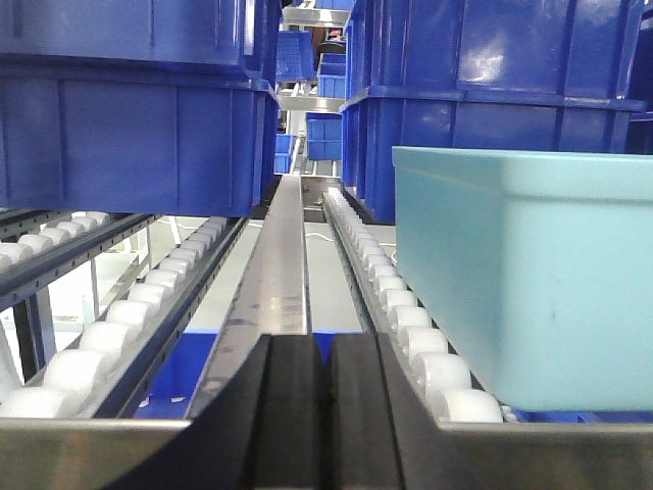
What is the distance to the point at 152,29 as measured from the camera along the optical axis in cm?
51.9

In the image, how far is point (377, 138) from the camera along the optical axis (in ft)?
2.090

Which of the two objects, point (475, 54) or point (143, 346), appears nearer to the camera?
point (143, 346)

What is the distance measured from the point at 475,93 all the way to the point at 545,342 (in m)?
0.466

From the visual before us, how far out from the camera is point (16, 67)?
0.541 metres

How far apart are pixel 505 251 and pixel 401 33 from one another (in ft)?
1.575

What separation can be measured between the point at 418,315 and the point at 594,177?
0.580ft

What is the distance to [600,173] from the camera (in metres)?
0.196

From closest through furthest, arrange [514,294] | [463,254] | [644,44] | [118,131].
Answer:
[514,294]
[463,254]
[118,131]
[644,44]

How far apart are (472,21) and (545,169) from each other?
49.6cm

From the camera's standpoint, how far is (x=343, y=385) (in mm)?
88

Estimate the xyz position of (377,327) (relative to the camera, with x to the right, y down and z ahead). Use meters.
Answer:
(0.045, 0.076, 0.366)

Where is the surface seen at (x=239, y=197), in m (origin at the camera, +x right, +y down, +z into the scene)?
(-0.093, -0.031, 0.619)

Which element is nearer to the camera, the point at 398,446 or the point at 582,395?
the point at 398,446

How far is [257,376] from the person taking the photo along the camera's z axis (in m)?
0.091

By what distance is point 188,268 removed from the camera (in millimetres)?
463

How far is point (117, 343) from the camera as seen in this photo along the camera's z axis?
298mm
